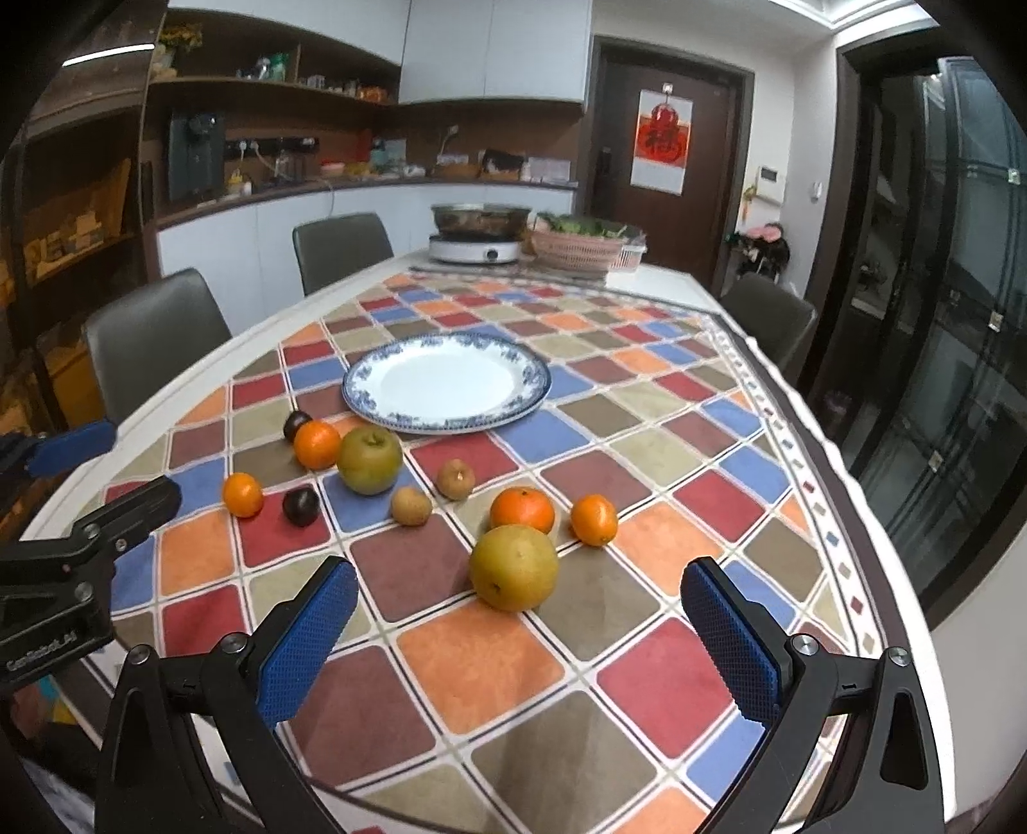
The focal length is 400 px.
### To keep a tool well away from the yellow-green fruit at (515,566), on which side of the dark fruit at (301,505) should it wait, left or right in the image?
left

### If you scanned the image starting at its left edge, which would you reach last, the yellow-green fruit at (515,566) or the dark fruit at (301,505)?
the yellow-green fruit

